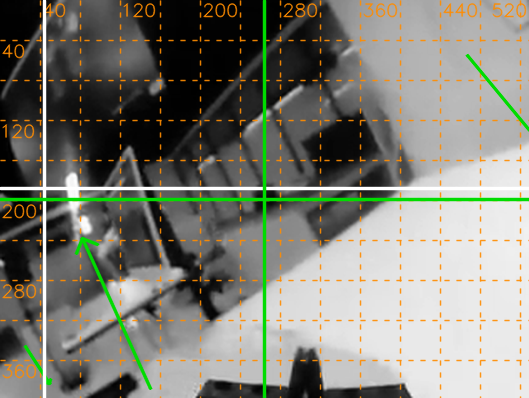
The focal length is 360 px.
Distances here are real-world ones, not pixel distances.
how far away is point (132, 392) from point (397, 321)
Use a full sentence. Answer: Taking depth into account, point (397, 321) and point (132, 392) are 0.43 m apart.
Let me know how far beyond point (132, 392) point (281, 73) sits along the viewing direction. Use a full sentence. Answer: Subtracting the depth of point (132, 392) from that of point (281, 73) gives 3.65 m.
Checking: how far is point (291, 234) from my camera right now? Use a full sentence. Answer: Relative to the camera, point (291, 234) sits at a depth of 2.42 m.
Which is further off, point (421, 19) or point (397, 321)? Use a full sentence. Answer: Between point (421, 19) and point (397, 321), the object deeper in the scene is point (421, 19).
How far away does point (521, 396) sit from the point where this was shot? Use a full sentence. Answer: Point (521, 396) is at a depth of 0.18 m.
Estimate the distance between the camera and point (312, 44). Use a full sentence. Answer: The scene depth at point (312, 44) is 3.72 m.
